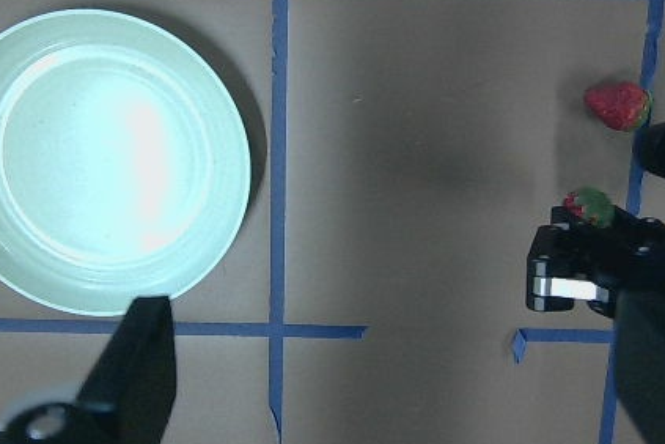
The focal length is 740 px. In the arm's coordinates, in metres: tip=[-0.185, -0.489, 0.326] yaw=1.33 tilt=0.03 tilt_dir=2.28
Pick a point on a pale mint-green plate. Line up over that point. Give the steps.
Pale mint-green plate: at (95, 156)
Spot straight below the gripper: (358, 108)
Offset right in the picture ≈ -0.174 m
Offset up in the picture ≈ -0.028 m
Picture right, in the arm's axes = (cos(yaw), sin(yaw)) = (cos(1.33), sin(1.33)) = (0.238, 0.971)
Picture up, in the arm's axes = (-sin(yaw), cos(yaw)) = (-0.971, 0.238)
Move = offset right × picture right + offset up × picture up = -0.174 × (0.238, 0.971) + (-0.028) × (-0.971, 0.238) = (-0.014, -0.176) m
New position = tip + move = (-0.185, -0.489) + (-0.014, -0.176) = (-0.199, -0.665) m
Length of the move = √((-0.014)² + (-0.176)²) = 0.177 m
Lined up before moving (within 0.02 m)? 0.177 ≥ 0.02, so no
